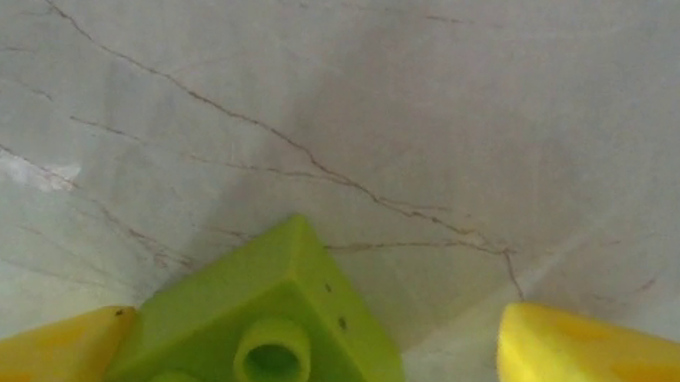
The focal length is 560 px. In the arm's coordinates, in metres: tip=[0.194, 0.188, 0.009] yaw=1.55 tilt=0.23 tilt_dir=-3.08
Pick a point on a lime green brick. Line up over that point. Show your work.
Lime green brick: at (266, 361)
Where the gripper would land: (318, 334)
Offset right in the image ≈ -0.005 m
Offset up in the image ≈ 0.011 m, ignoring height (the point only appears below the landing spot because of the viewpoint)
Image right, in the arm's axes = (cos(yaw), sin(yaw)) = (cos(1.55), sin(1.55)) = (0.021, 1.000)
Image up, in the arm's axes = (-sin(yaw), cos(yaw)) = (-1.000, 0.021)
Move = offset right × image right + offset up × image up = -0.005 × (0.021, 1.000) + 0.011 × (-1.000, 0.021) = (-0.011, -0.005) m
Target = tip + move = (0.194, 0.188) + (-0.011, -0.005) = (0.183, 0.183) m
Distance to move = √((-0.011)² + (-0.005)²) = 0.012 m
Lined up before moving (within 0.02 m)? 0.012 < 0.02, so yes
